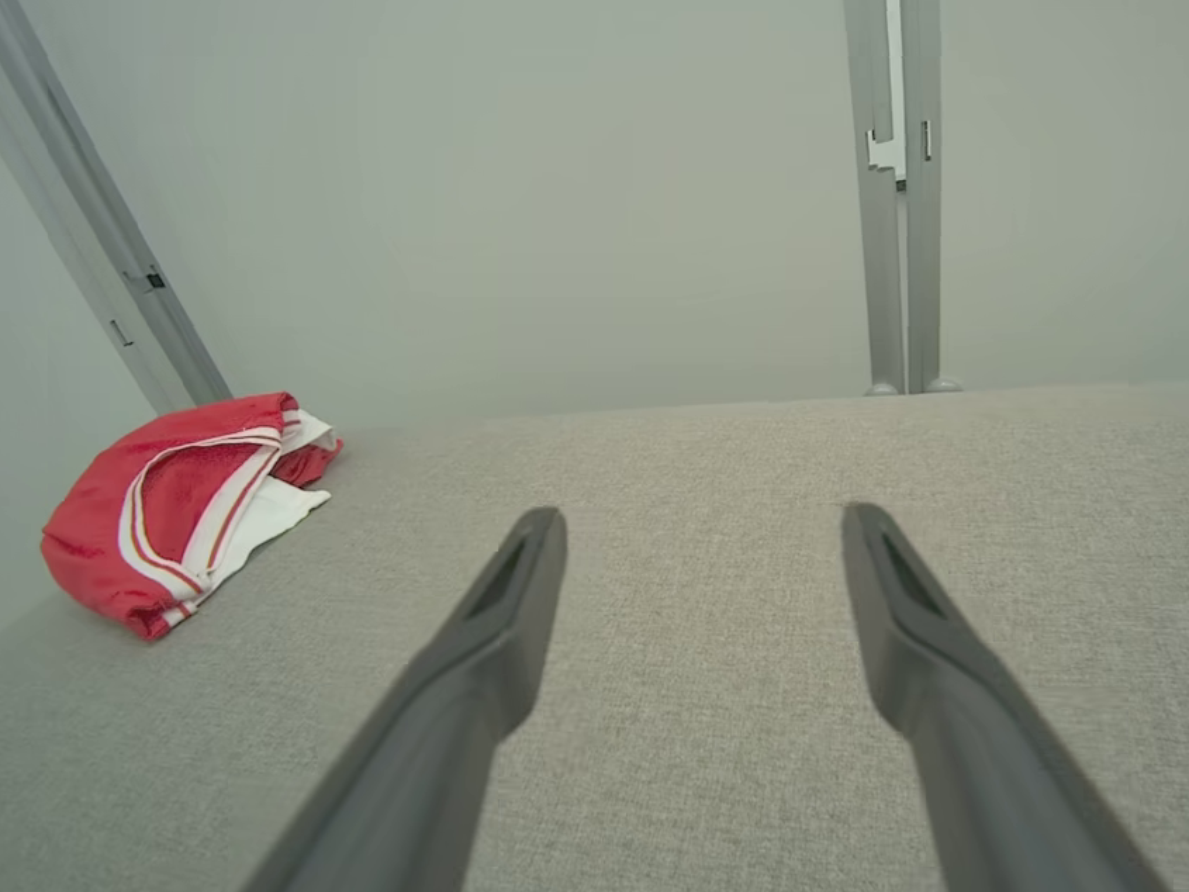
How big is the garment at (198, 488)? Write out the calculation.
Real span: about 19.3 cm
Edge pixels: (73, 597), (297, 404)
Span in the image = sqrt((297 - 73)^2 + (597 - 404)^2) = 296 px
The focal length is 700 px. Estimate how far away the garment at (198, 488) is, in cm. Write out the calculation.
Distance from the camera = focal length * real span / span in the image = 700 * 19.3 / 296 = 45.6 cm
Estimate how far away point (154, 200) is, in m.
0.906
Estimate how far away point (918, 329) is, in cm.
73.9
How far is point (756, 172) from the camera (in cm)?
69.6
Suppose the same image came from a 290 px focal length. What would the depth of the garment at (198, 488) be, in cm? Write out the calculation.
Distance from the camera = focal length * real span / span in the image = 290 * 19.3 / 296 = 18.9 cm
